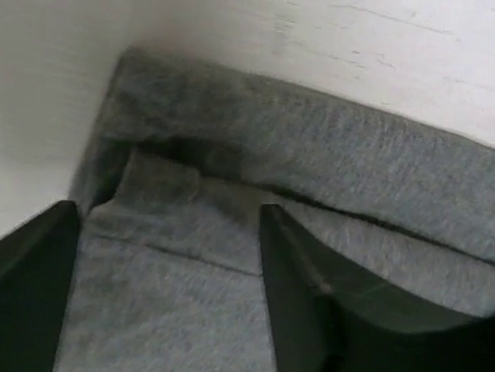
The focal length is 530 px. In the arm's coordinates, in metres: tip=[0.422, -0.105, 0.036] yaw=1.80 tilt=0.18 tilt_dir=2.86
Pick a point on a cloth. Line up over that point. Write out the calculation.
Cloth: pixel (474, 227)
Spot straight below the gripper: (164, 181)
Offset right in the picture ≈ 0.114 m
Offset up in the picture ≈ -0.038 m
Picture right, in the arm's axes = (cos(yaw), sin(yaw)) = (cos(1.80), sin(1.80)) = (-0.227, 0.974)
Picture up, in the arm's axes = (-sin(yaw), cos(yaw)) = (-0.974, -0.227)
Move = offset right * picture right + offset up * picture up = 0.114 * (-0.227, 0.974) + (-0.038) * (-0.974, -0.227) = (0.011, 0.120) m
New position = tip + move = (0.422, -0.105) + (0.011, 0.120) = (0.433, 0.015) m
Length of the move = sqrt(0.011^2 + 0.120^2) = 0.121 m
Already lined up (within 0.02 m)? 0.121 >= 0.02, so no
